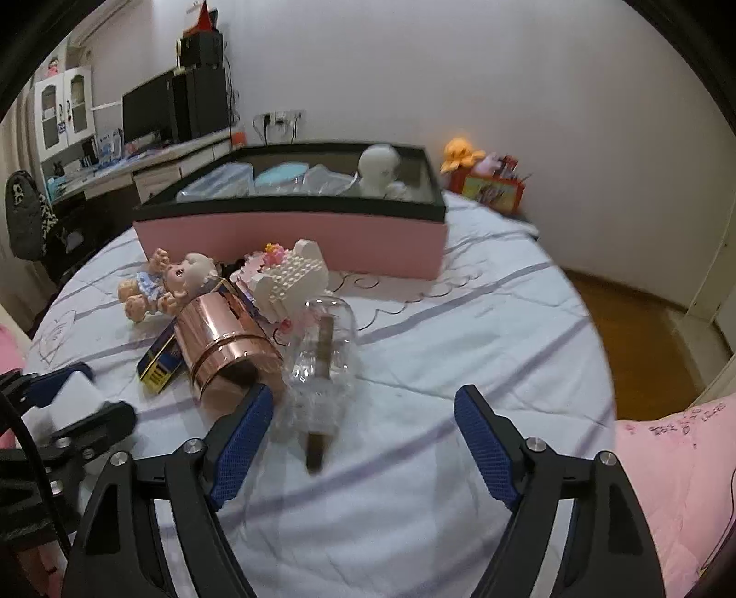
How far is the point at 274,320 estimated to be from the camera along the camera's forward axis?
0.13m

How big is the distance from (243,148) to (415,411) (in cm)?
41.5

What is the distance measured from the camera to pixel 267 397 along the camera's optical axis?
103mm

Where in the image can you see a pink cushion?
[681, 483]

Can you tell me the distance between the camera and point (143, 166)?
0.79 m

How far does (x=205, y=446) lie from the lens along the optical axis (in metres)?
0.07

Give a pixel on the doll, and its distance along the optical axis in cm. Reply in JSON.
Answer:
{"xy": [169, 285], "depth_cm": 15.2}

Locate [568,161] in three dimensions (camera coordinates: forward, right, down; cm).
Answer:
(100.4, 105.1, -78.8)

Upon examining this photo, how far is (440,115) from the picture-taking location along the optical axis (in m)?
1.02

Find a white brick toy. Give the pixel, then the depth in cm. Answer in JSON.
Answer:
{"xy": [289, 281], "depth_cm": 12.9}

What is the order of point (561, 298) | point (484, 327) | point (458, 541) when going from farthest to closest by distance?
point (561, 298), point (484, 327), point (458, 541)

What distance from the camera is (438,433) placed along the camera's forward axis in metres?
0.12

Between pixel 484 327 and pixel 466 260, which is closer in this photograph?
pixel 484 327

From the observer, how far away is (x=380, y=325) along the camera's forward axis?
16.3 cm

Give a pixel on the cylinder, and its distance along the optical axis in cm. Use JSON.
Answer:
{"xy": [225, 345], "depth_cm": 10.3}

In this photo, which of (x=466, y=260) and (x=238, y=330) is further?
(x=466, y=260)

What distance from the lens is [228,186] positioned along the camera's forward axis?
0.658 feet

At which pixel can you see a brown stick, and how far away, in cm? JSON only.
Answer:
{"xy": [321, 354], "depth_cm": 11.8}

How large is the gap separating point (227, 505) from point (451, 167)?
1.25 metres

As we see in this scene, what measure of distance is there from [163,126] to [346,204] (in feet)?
5.36

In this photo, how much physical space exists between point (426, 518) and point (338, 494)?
0.04m

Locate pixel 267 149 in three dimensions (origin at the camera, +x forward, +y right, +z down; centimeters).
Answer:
(34.2, -13.8, -24.0)
